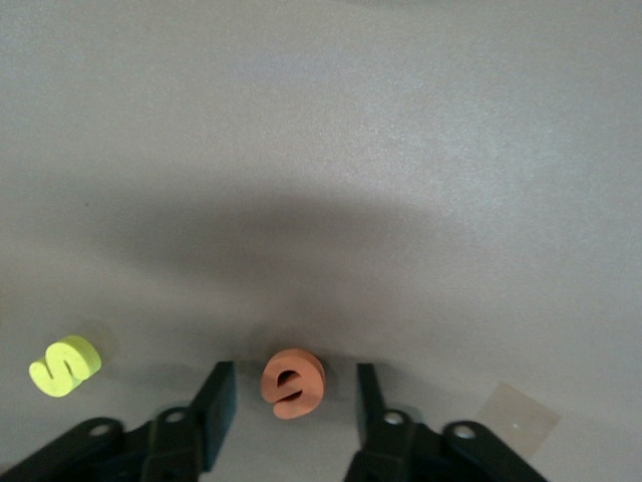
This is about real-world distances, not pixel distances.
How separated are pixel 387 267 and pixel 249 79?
0.09 metres

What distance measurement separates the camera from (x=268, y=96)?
14.9cm

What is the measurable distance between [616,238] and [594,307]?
0.093ft

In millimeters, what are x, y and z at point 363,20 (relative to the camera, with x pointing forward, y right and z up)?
(144, 15, 83)

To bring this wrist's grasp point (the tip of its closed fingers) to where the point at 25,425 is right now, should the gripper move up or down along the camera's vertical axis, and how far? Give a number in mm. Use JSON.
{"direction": "down", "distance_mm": 22}

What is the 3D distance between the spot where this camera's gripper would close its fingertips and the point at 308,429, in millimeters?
21

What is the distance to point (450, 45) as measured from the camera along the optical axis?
0.470ft

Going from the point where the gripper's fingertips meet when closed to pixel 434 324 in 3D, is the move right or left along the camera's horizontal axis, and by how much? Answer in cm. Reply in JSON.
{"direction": "right", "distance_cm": 5.6}

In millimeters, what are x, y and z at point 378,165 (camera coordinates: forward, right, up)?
(150, 21, 30)

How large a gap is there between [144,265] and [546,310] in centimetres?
16.4

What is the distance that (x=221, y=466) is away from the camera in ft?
0.56

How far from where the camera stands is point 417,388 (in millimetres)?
161

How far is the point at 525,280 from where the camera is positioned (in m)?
0.15

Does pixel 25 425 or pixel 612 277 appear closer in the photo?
pixel 612 277

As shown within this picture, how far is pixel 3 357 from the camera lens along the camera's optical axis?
0.553ft

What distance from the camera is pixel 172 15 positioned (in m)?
0.15

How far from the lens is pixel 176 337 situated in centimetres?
16.3

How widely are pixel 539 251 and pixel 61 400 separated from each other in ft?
0.69

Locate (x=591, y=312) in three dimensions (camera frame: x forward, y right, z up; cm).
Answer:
(15.3, 10.7, -2.8)

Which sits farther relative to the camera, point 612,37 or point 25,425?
point 25,425

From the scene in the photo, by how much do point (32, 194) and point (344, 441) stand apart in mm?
166

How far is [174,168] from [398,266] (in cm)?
9.8

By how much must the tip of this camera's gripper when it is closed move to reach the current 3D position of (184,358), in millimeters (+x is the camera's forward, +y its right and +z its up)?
(0, -48, 10)

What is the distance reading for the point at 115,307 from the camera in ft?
0.54
